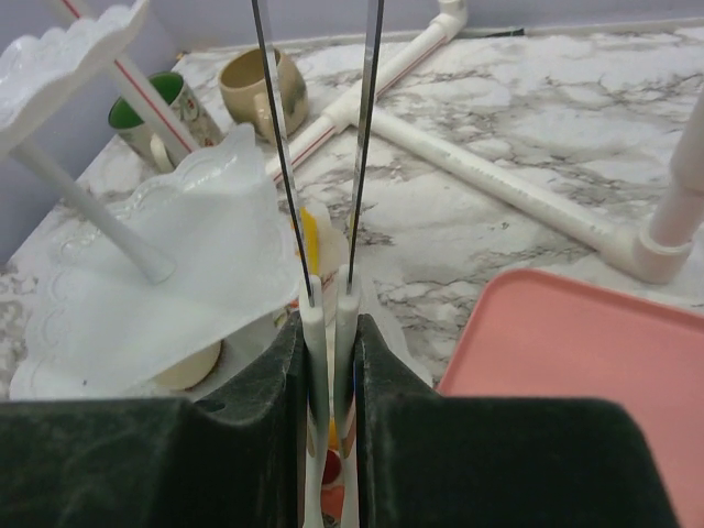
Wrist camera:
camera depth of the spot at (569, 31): 19.9 in
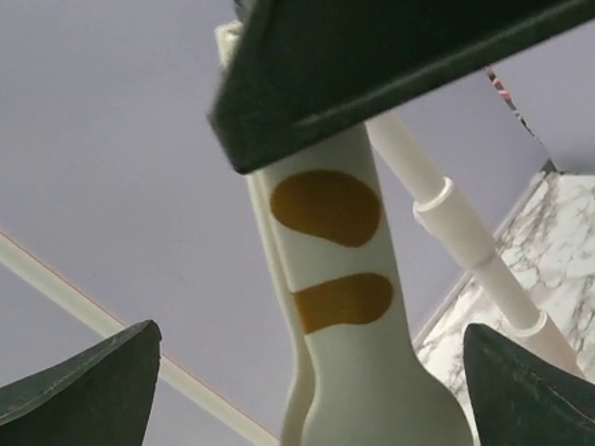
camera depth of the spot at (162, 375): 25.5 in
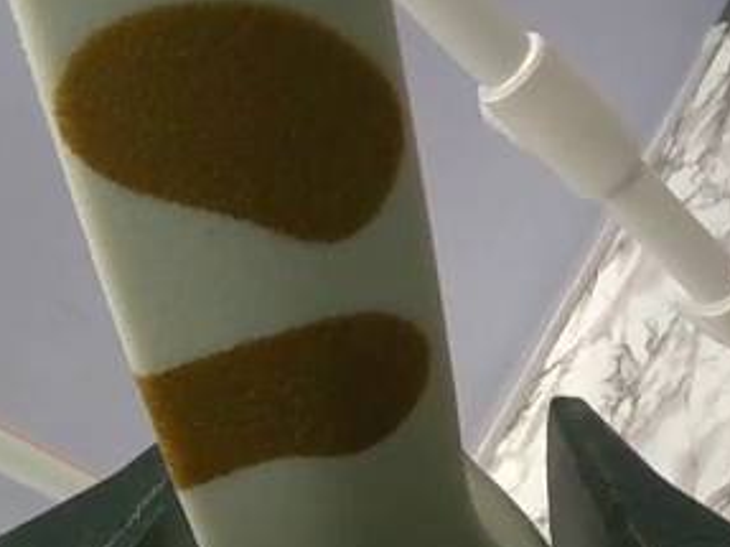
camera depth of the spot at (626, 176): 15.6 in
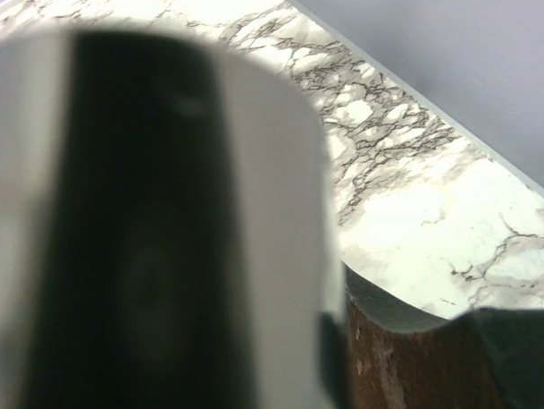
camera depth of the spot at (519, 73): 9.6 in
